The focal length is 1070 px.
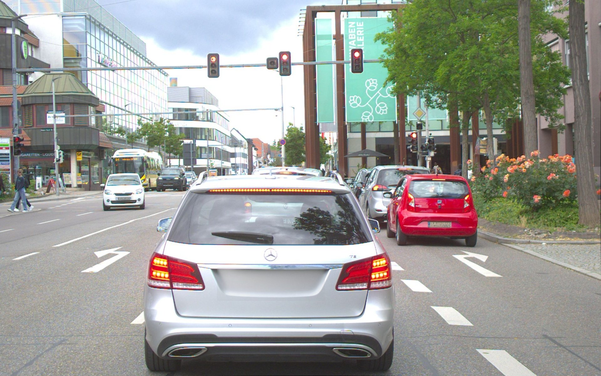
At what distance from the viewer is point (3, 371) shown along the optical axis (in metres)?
8.19

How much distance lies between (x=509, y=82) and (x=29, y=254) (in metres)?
18.2

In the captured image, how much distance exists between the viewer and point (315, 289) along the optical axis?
6.91 metres

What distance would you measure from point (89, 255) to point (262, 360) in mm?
12261

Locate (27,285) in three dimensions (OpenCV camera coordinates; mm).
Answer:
(-3489, 1291, 13810)

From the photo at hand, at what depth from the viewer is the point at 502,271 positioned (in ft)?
54.7

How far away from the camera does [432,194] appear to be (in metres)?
21.6

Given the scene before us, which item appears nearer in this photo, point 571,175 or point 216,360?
point 216,360

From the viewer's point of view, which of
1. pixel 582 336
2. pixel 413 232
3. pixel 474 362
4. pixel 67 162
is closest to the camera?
pixel 474 362

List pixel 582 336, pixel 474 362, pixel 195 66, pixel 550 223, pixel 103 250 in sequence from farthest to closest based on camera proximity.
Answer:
pixel 195 66, pixel 550 223, pixel 103 250, pixel 582 336, pixel 474 362

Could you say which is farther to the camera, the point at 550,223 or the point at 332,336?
the point at 550,223

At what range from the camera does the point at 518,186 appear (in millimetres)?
31344

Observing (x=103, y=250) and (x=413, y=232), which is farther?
(x=413, y=232)

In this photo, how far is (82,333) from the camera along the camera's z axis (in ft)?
32.7

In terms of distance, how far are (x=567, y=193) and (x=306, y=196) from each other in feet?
62.7

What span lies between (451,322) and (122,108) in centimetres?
6765

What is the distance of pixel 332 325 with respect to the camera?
7012 millimetres

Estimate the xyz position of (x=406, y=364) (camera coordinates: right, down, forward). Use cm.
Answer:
(85, 142, 849)

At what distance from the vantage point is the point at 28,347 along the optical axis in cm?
922

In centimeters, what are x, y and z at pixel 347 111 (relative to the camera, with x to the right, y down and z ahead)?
(348, -512, 7568)

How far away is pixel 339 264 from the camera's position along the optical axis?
23.2ft

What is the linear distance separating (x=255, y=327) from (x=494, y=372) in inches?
82.6

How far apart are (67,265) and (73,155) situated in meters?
61.2
